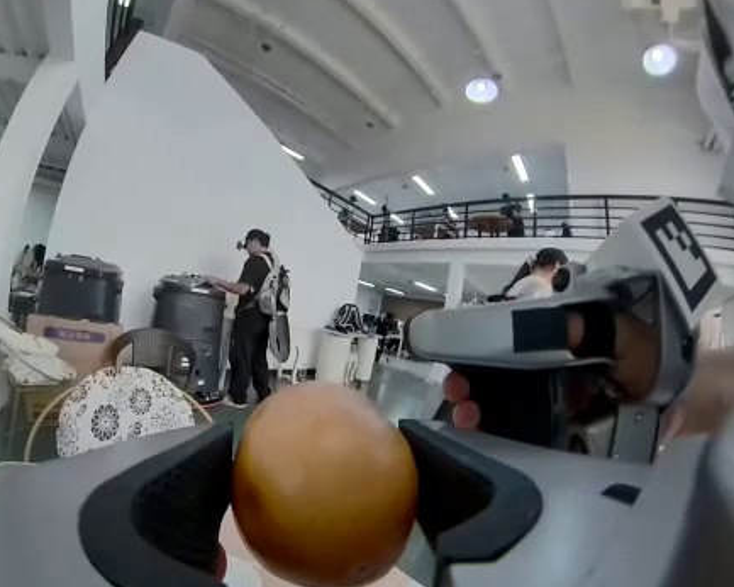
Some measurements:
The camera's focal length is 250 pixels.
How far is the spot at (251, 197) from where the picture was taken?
Approximately 102.2in.

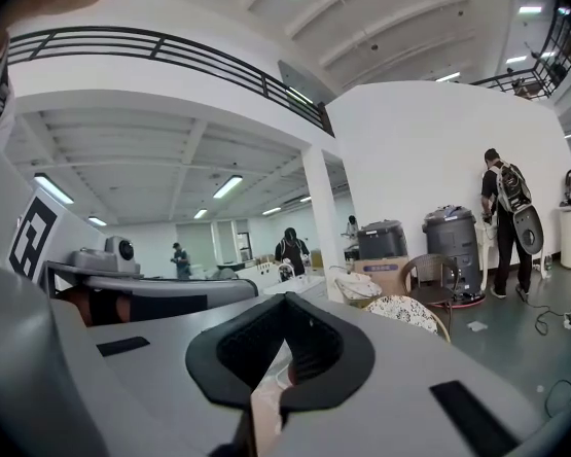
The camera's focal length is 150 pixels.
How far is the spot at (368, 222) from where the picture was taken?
Approximately 94.8in.

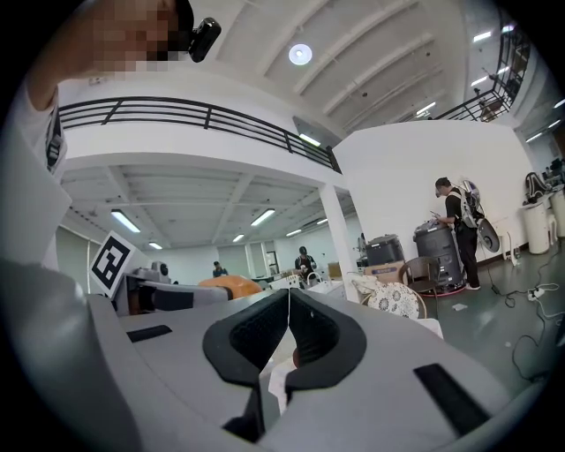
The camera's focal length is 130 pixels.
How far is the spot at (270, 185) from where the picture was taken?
Approximately 100.5in.

